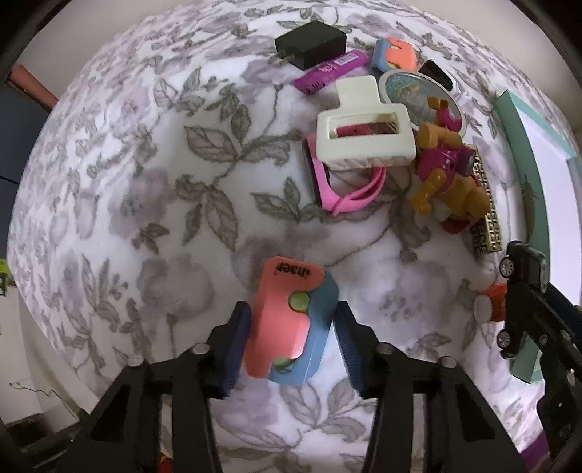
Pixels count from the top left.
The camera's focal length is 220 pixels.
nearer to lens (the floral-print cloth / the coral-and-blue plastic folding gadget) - the coral-and-blue plastic folding gadget
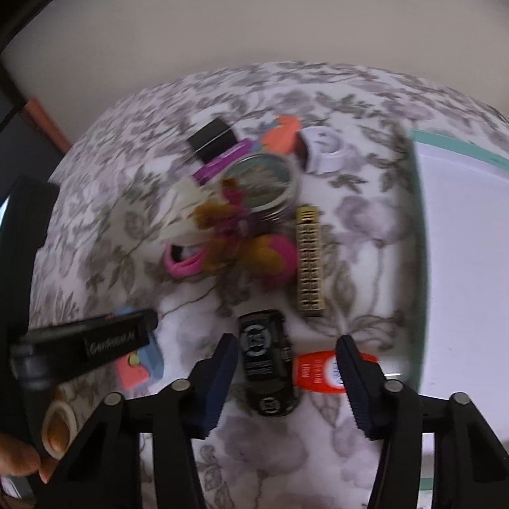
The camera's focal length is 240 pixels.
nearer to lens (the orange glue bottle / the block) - the orange glue bottle
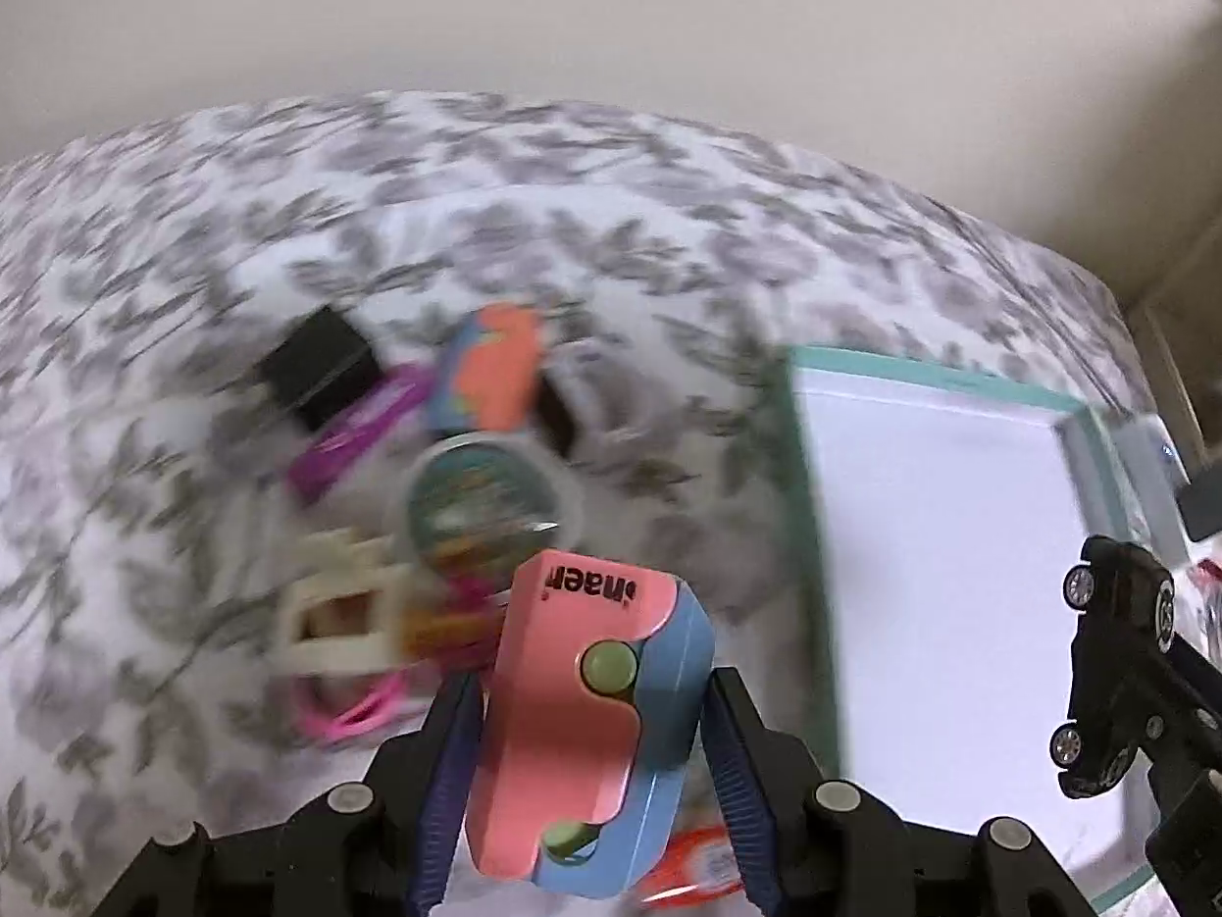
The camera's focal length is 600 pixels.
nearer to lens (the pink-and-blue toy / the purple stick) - the pink-and-blue toy
